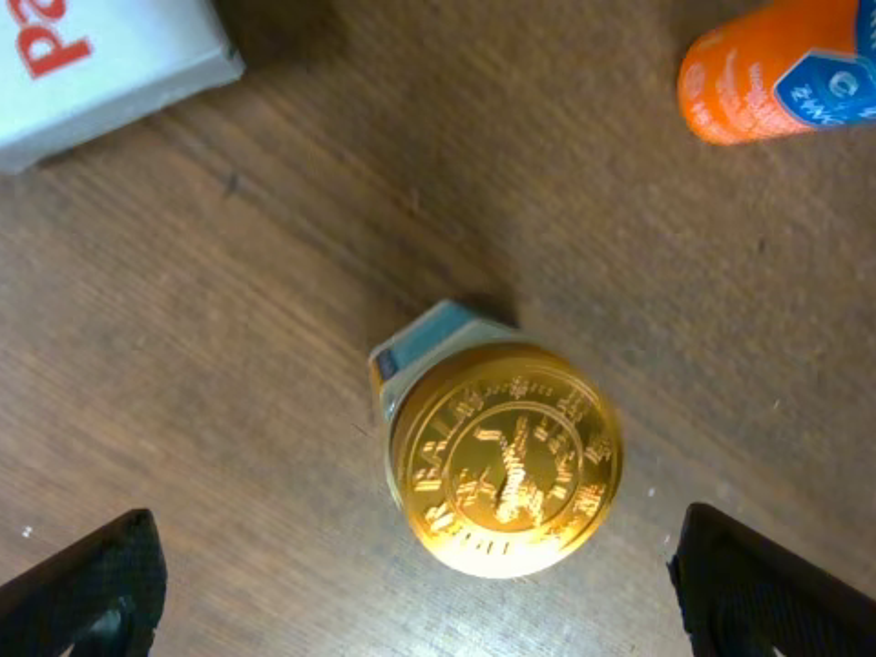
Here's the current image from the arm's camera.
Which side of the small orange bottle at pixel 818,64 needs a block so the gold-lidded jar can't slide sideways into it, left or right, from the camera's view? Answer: left
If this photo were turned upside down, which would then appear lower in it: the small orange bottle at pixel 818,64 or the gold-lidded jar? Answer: the small orange bottle
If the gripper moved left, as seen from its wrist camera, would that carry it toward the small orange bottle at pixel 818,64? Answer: no
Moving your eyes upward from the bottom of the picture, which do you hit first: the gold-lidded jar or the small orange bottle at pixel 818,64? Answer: the gold-lidded jar
